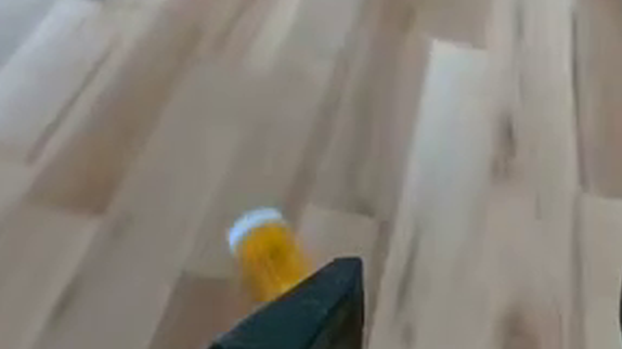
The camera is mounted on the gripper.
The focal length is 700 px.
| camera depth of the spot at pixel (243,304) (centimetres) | 31.5 |
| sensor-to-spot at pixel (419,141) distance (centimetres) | 37.6 |
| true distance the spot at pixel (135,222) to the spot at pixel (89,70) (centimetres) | 10.8 |
